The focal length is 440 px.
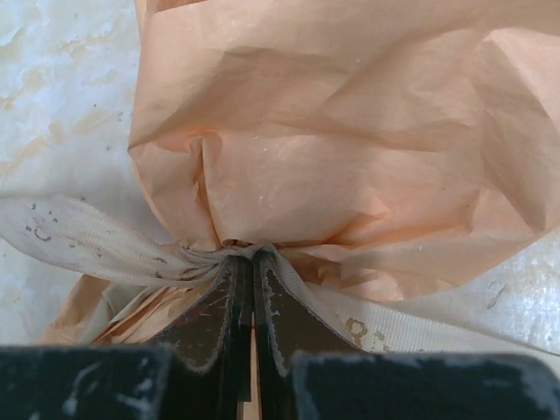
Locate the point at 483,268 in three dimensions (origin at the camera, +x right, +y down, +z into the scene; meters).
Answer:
(0.061, 0.018, 0.134)

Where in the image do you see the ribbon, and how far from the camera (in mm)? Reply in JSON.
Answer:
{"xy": [68, 234], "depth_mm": 152}

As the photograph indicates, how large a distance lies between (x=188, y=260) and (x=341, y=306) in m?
0.058

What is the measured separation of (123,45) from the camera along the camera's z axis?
0.198 metres

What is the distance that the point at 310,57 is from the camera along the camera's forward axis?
0.355ft

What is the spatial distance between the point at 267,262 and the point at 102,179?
10.4 centimetres

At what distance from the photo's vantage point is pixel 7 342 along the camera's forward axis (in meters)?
0.203

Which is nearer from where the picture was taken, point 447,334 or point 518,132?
point 518,132

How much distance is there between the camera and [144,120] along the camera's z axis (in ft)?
0.403

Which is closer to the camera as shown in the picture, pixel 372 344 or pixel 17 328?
pixel 372 344

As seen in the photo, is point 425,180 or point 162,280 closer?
point 425,180

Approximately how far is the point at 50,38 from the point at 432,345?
8.64 inches

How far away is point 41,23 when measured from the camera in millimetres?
211

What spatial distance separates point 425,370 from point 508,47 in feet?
0.321

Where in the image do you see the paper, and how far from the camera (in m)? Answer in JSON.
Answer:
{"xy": [362, 128], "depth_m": 0.122}

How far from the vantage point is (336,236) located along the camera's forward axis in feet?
0.451

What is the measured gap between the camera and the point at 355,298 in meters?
0.157

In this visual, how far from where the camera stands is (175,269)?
147 millimetres

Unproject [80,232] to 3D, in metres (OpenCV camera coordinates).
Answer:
(-0.070, 0.008, 0.151)
